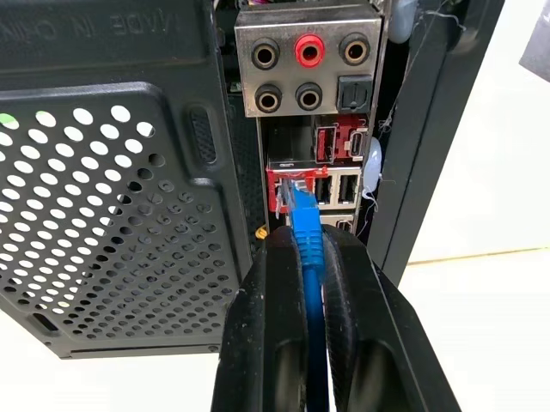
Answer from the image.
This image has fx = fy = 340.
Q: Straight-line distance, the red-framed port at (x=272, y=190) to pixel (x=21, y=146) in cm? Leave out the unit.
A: 7.8
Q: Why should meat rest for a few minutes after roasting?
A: Resting helps the meat hold on to its juices when it's cut.
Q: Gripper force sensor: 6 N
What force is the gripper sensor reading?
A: It reads 6 N.
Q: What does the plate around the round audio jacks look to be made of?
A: It looks like silver-coloured metal.
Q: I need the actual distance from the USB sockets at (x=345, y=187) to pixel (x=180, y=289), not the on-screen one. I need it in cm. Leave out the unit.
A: 9.1
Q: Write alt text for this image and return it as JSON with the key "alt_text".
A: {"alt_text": "Black gripper fingers holding a blue cable at the rear ports of a black computer case"}
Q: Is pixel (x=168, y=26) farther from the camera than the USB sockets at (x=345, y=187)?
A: nope
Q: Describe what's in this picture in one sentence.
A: A black gripper holds a blue cable by the back panel of a computer, which has audio jacks and USB ports next to a black panel full of holes.
